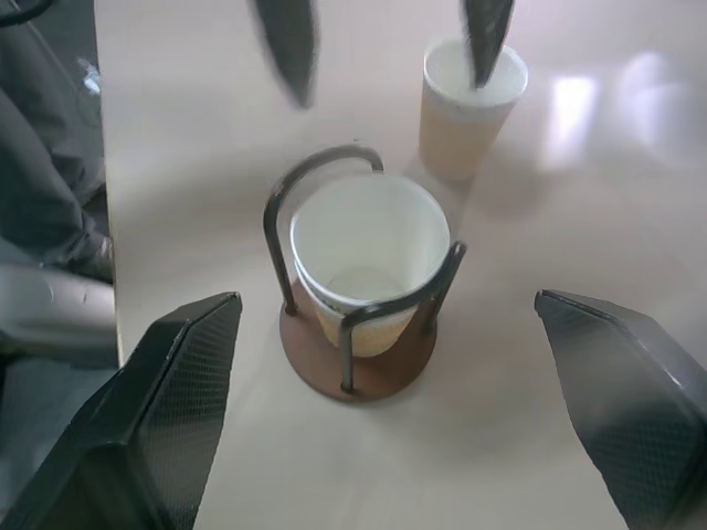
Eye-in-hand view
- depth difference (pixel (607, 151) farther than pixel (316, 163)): 17.0 centimeters.
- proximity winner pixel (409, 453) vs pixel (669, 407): Pixel (669, 407).
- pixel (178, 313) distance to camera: 8.4 centimeters.
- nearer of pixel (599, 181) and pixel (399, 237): Pixel (399, 237).
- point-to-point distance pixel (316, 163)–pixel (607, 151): 29.8 centimeters.
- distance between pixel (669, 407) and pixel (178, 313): 8.3 centimeters.
